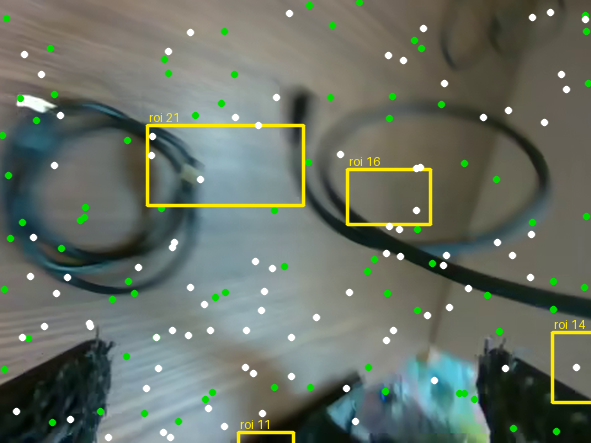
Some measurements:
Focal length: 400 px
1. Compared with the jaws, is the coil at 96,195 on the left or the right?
Left
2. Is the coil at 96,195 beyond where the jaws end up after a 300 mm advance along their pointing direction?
No
